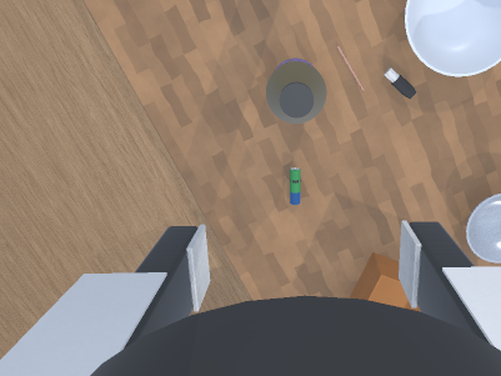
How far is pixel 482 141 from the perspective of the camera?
0.523m

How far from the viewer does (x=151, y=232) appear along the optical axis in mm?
1543

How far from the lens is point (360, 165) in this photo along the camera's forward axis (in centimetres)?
55.1

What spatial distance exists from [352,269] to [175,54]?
0.387 m

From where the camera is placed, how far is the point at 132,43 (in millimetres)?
530

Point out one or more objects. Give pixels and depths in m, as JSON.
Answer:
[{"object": "plug", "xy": [400, 84], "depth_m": 0.498}, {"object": "bottle", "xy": [296, 92], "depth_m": 0.352}, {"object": "battery", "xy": [295, 185], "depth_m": 0.555}, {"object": "bowl", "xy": [466, 10], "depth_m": 0.469}]

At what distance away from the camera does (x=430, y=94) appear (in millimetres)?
510

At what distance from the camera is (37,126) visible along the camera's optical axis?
1.453 metres

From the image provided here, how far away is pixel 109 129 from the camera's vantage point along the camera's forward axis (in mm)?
1430

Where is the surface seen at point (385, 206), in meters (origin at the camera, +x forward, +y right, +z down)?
(0.567, 0.192, 0.026)

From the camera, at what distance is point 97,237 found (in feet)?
5.152

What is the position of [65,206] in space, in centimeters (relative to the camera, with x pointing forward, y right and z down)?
(154.2, -63.9, 6.3)
